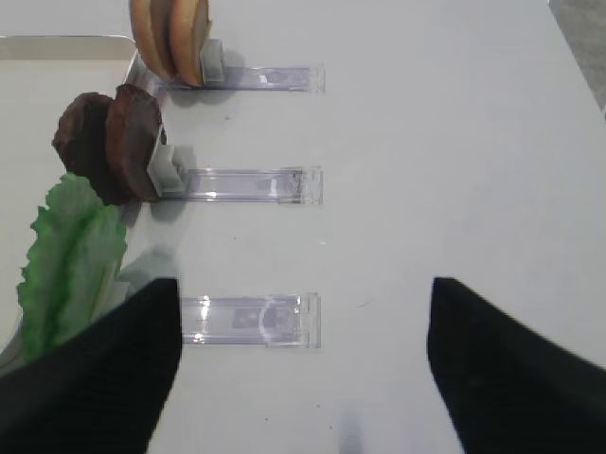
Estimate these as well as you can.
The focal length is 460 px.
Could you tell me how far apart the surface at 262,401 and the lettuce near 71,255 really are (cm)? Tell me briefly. Measured in 3D, the distance from the surface at 262,401 to the lettuce near 71,255 is 14.0cm.
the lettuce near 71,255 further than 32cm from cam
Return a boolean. False
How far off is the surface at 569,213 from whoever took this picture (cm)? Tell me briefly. The surface at 569,213 has a depth from the camera of 37.3cm.
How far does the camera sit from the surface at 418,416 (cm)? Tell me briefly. The surface at 418,416 sits 28.2cm from the camera.
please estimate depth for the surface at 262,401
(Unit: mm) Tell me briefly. The distance from the camera to the surface at 262,401 is 285mm.
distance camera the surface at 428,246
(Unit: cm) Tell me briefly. Relative to the camera, the surface at 428,246 sits at a depth of 35.1cm.
